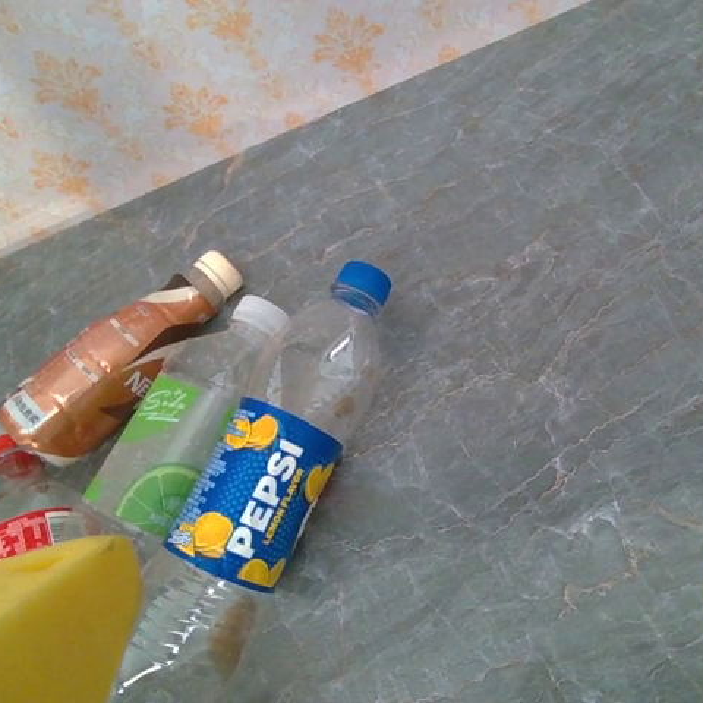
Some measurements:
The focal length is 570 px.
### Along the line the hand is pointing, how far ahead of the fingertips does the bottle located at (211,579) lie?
About 107 millimetres.

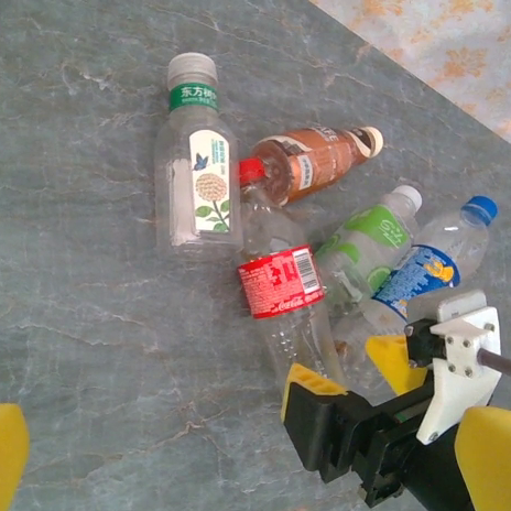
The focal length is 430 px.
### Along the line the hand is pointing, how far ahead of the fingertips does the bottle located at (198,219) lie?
About 219 millimetres.

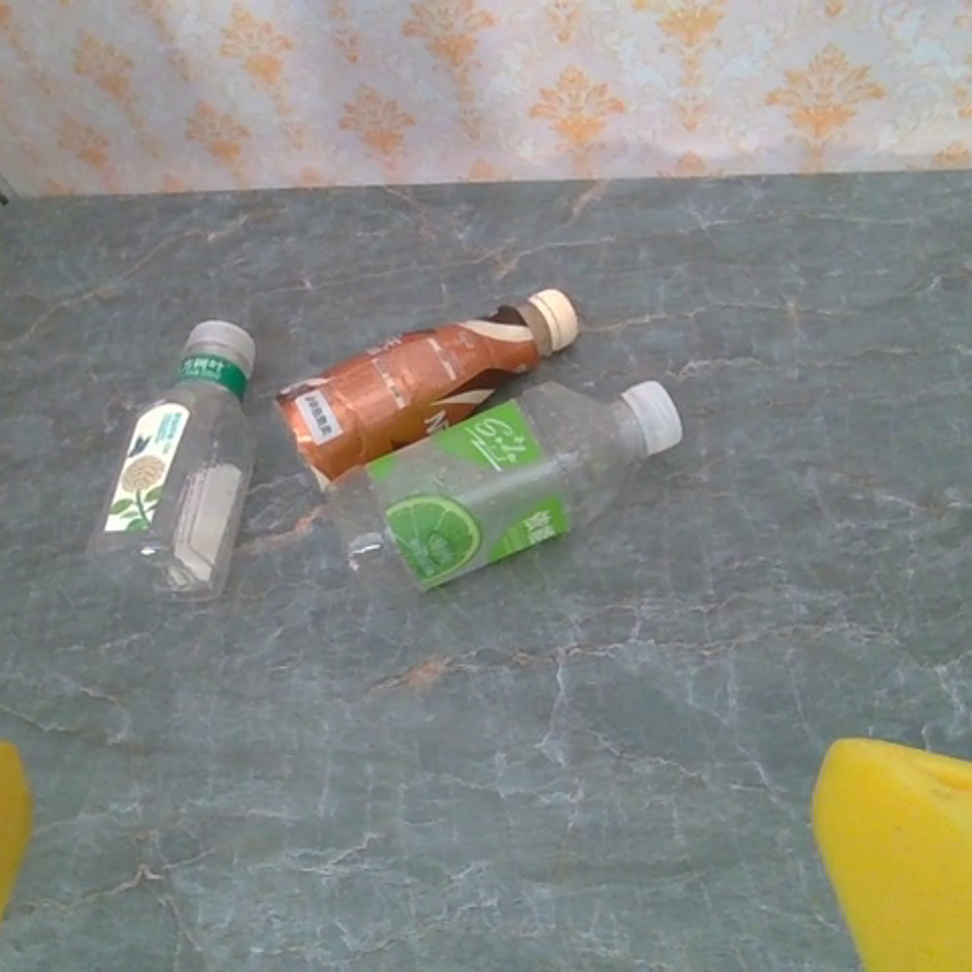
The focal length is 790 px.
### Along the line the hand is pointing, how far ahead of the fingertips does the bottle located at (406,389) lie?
About 301 millimetres.

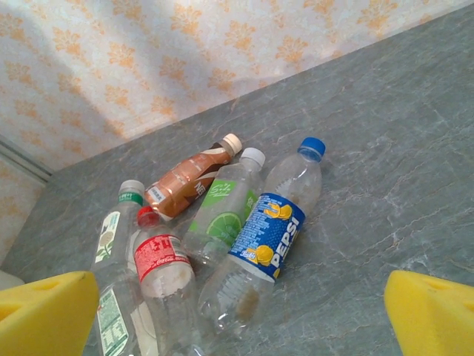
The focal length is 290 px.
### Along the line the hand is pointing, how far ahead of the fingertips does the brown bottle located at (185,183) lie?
About 295 millimetres.

